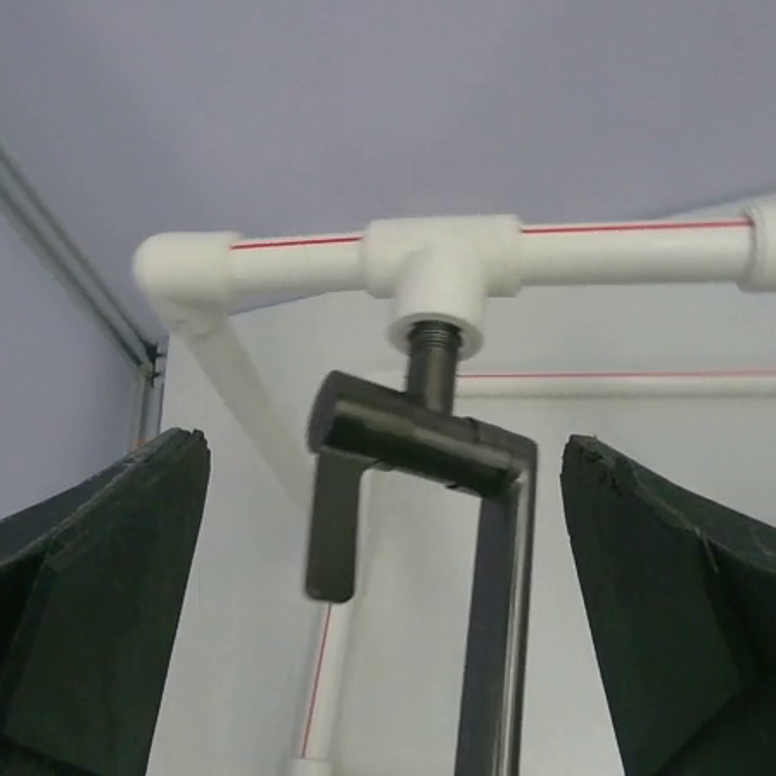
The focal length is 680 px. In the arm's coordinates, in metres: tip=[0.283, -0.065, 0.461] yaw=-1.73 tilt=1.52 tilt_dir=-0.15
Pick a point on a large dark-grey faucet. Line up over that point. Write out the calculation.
Large dark-grey faucet: at (424, 439)
Where the gripper would land: (517, 744)
Error right in the image ~ -0.002 m
Error up in the image ~ 0.043 m
Image right, in the arm's axes = (cos(yaw), sin(yaw)) = (cos(-1.73), sin(-1.73)) = (-0.159, -0.987)
Image up, in the arm's axes = (-sin(yaw), cos(yaw)) = (0.987, -0.159)
Move = error right * image right + error up * image up = -0.002 * (-0.159, -0.987) + 0.043 * (0.987, -0.159) = (0.043, -0.005) m
New position = tip + move = (0.283, -0.065) + (0.043, -0.005) = (0.326, -0.070) m
Length of the move = sqrt(0.043**2 + (-0.005)**2) = 0.043 m
Already lined up (within 0.02 m)? 0.043 >= 0.02, so no
